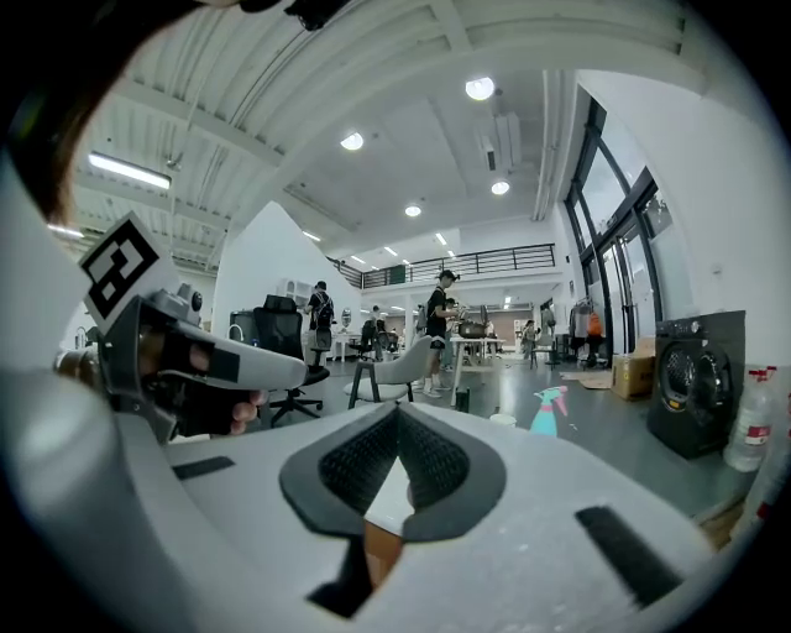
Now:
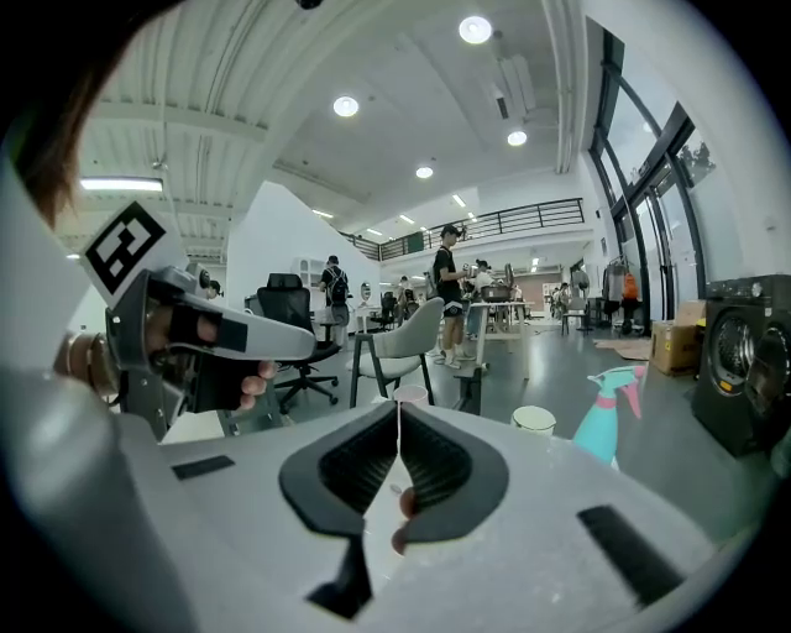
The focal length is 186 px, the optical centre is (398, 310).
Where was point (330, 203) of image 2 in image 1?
[319, 226]
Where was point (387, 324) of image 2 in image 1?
[365, 352]
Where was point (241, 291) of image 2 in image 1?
[228, 306]
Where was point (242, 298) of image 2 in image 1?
[229, 313]
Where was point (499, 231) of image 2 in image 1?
[476, 271]
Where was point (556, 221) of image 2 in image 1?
[529, 264]
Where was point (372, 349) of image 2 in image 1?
[372, 375]
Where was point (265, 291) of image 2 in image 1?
[260, 311]
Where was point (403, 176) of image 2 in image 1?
[393, 211]
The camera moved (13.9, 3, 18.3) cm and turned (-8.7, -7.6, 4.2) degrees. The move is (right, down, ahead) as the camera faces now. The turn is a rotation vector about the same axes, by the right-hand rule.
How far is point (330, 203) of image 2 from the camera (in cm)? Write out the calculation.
Same point in image 1: (319, 226)
Lens distortion: too large to triangulate
Depth by eye: about 729.3 cm
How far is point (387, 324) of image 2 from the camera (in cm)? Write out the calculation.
Same point in image 1: (365, 352)
Lens distortion: small
Without the rotation = (365, 352) rotated by (8.7, 7.6, -4.2) degrees = (393, 324)
Parallax in x = 393 - 387 = 6 px, too small to triangulate
Depth by eye: about 499.6 cm
